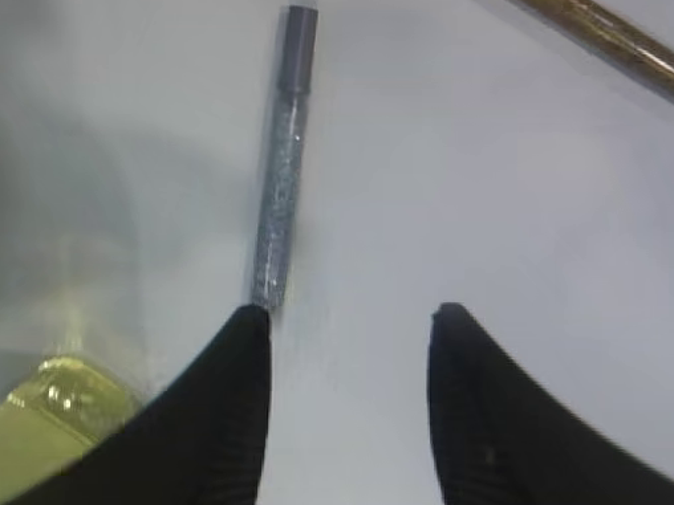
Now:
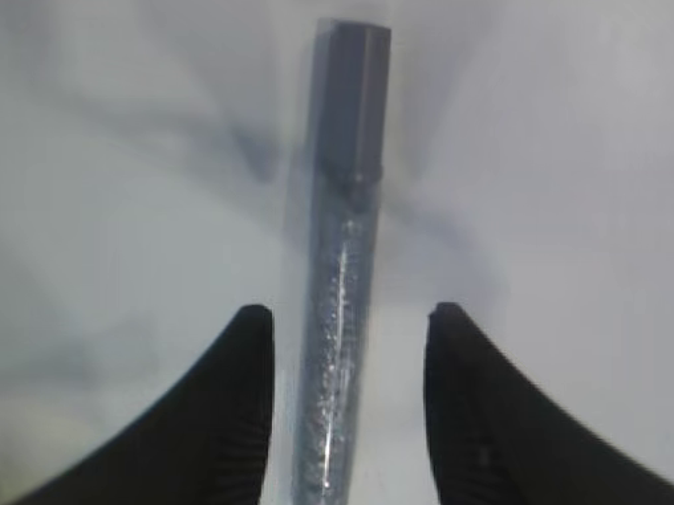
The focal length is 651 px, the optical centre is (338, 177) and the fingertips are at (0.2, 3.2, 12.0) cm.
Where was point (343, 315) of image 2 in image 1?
[285, 167]
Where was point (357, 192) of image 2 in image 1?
[296, 98]
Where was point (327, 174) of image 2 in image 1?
[280, 89]
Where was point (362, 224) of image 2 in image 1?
[298, 113]
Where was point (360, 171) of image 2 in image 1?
[298, 85]
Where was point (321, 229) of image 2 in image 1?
[275, 119]
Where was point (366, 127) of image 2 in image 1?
[302, 61]
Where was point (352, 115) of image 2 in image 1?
[294, 54]
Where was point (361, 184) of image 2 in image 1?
[299, 93]
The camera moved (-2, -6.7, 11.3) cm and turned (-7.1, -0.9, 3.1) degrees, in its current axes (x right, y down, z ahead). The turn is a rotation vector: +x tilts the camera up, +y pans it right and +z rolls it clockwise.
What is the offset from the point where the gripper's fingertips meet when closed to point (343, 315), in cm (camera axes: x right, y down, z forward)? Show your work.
Match in image 1: (285, 167)
Lens distortion: small
Corrected for the turn = (285, 167) rotated by (7.1, 0.9, -3.1) degrees = (292, 88)
Disparity in y = 88 - 315 = -227 px
Pixels from centre = 88 - 177 = -89 px
Depth = (focal length * move down - pixels from centre * move ahead) / disparity = (651 * (-6.7) - (-89) * 11.3) / (-227) = (-4361.7 - (-1005.7)) / (-227) = -3356 / (-227) = 14.8 cm
Right of the camera = (x - centre x) * depth / focal length = (343 - 338) * 14.8 / 651 = 0.1 cm
Down from the camera = (y - centre y) * depth / focal length = (315 - 177) * 14.8 / 651 = 3.1 cm
Offset = (right, down, depth) - fingertips = (0.1, 3.1, 14.8) - (0.2, 3.2, 12.0) = (-0.1, -0.1, 2.8) cm
Would closing now pinch that exact spot? no
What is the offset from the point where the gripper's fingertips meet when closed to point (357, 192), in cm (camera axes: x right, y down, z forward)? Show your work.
Match in image 1: (296, 98)
Lens distortion: small
Corrected for the turn = (296, 98) rotated by (7.1, 0.9, -3.1) degrees = (299, 17)
Disparity in y = 17 - 192 = -175 px
Pixels from centre = 17 - 177 = -160 px
Depth = (focal length * move down - pixels from centre * move ahead) / disparity = (651 * (-6.7) - (-160) * 11.3) / (-175) = (-4361.7 - (-1808)) / (-175) = -2553.7 / (-175) = 14.6 cm
Right of the camera = (x - centre x) * depth / focal length = (357 - 338) * 14.6 / 651 = 0.4 cm
Down from the camera = (y - centre y) * depth / focal length = (192 - 177) * 14.6 / 651 = 0.3 cm
Offset = (right, down, depth) - fingertips = (0.4, 0.3, 14.6) - (0.2, 3.2, 12.0) = (0.2, -2.9, 2.6) cm
Would closing now pinch that exact spot? no
